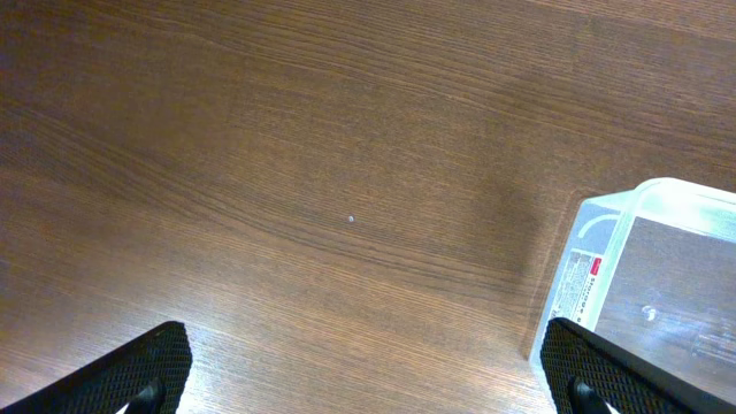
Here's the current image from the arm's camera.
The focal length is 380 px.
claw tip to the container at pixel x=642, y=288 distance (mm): 336
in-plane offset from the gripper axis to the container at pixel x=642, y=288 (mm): right: 241 / down: 135
